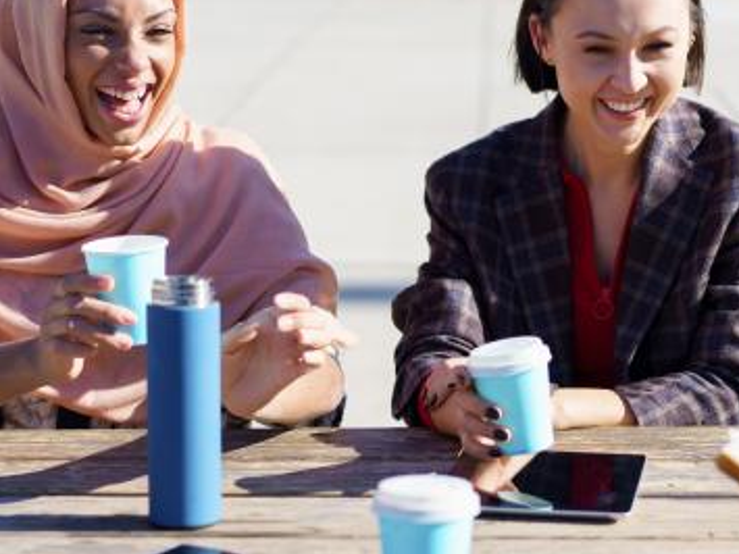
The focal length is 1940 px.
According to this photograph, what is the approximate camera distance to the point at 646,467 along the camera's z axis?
279cm

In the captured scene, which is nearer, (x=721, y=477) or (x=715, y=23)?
(x=721, y=477)

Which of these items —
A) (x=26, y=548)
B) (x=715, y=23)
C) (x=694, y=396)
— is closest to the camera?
(x=26, y=548)

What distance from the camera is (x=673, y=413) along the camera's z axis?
10.0 feet

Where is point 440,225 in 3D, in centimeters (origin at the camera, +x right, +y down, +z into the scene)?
(12, -9, 337)

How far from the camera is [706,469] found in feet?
9.12

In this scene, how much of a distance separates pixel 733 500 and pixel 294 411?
832mm

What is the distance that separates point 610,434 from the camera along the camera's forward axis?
9.72 ft

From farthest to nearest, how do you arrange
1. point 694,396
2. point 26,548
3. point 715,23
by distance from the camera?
point 715,23 > point 694,396 > point 26,548

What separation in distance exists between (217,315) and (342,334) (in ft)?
1.95

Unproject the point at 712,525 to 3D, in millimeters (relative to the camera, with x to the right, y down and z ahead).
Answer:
(450, 326, 2529)

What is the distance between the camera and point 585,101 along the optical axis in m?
3.19

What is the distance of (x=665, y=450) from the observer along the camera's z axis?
9.42ft

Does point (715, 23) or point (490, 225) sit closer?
point (490, 225)

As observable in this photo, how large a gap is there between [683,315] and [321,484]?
0.79m

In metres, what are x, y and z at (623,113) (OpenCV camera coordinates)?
(0.42, -0.27, 3.18)

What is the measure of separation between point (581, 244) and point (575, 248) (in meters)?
0.01

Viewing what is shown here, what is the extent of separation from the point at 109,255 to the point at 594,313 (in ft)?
3.43

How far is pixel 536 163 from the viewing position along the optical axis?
332 cm

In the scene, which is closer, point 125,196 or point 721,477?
point 721,477

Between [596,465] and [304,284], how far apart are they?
0.75 meters

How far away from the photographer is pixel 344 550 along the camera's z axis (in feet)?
8.02

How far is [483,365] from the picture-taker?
8.32 ft
